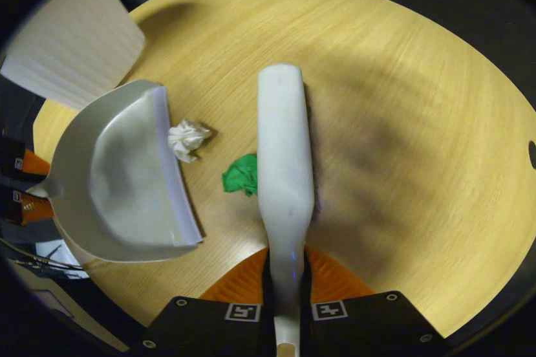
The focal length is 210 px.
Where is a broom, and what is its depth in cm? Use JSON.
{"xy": [284, 147], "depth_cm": 11.7}
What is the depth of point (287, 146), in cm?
11.7
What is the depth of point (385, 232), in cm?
15.8
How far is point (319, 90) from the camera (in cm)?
18.9
